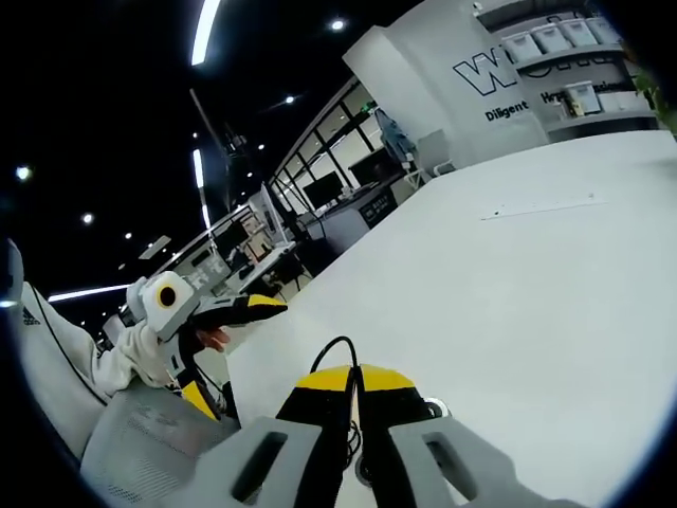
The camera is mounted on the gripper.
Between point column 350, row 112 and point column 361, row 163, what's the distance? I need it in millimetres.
roughly 1072 millimetres
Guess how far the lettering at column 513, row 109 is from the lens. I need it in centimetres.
roughly 143.3 centimetres
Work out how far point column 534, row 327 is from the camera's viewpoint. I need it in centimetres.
roughly 15.6 centimetres
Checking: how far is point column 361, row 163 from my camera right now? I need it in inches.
roughly 131.6 inches
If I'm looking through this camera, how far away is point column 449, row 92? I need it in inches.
roughly 67.0 inches
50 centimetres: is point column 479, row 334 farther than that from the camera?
no
